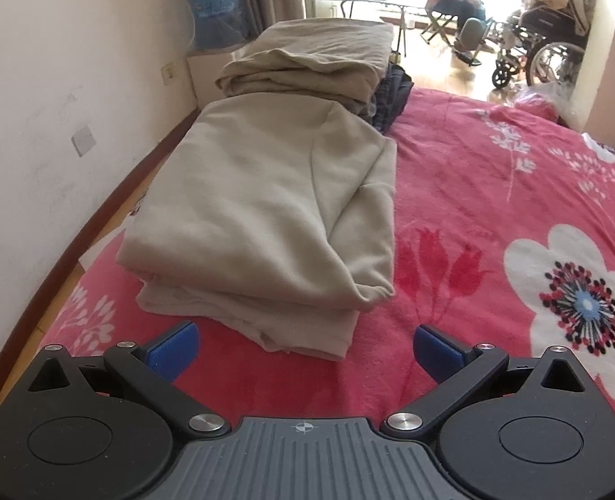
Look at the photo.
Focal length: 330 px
Q: What depth does the camera see the spot at pixel (516, 387) at?
A. 0.184 meters B. 0.123 meters C. 0.082 meters
A: C
Q: Tell me by how much the spot at pixel (392, 257) is farther from the camera than the spot at pixel (327, 488).
A. 0.356 meters B. 0.137 meters C. 0.221 meters D. 0.572 meters
A: C
Q: Okay, the spot at pixel (240, 377) versus the spot at pixel (165, 116): which one's closer to the camera?
A. the spot at pixel (165, 116) B. the spot at pixel (240, 377)
A: B
Q: the depth at the spot at pixel (479, 175)?
A. 0.425 meters B. 0.857 meters
A: A
Q: Between the spot at pixel (327, 488) and the spot at pixel (516, 387), what's the distance?
A. 0.046 meters B. 0.071 meters
A: B
